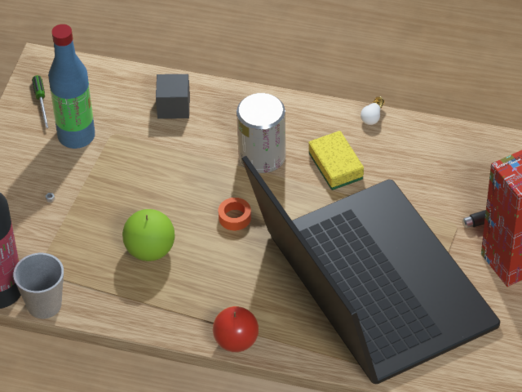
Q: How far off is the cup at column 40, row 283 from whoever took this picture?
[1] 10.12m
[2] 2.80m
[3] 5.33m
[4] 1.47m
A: [2] 2.80m
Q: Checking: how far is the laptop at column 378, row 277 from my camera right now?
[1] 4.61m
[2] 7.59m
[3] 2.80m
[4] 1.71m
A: [3] 2.80m
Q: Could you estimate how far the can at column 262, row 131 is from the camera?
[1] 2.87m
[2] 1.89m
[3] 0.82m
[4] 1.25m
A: [1] 2.87m
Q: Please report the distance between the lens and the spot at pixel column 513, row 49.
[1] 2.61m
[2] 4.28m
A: [2] 4.28m
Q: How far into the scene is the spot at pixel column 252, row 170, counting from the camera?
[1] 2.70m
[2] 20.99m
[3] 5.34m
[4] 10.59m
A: [1] 2.70m
